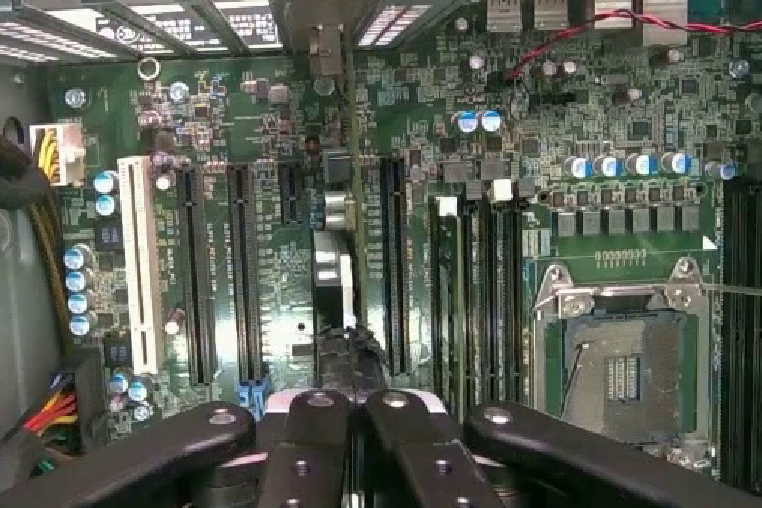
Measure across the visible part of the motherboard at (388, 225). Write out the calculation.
Physical size ≈ 27.7 cm
Edge pixels: (61, 205), (727, 246)
Size in the image = √((727 - 61)² + (246 - 205)²) = 667 px
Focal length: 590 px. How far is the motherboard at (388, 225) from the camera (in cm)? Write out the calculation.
Depth = focal length × physical size / size in the image = 590 × 27.7 / 667 = 24.5 cm
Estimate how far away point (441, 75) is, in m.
0.239
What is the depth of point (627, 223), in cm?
24.2
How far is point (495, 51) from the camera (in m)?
0.237
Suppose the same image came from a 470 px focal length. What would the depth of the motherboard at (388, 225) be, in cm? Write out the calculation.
Depth = focal length × physical size / size in the image = 470 × 27.7 / 667 = 19.5 cm
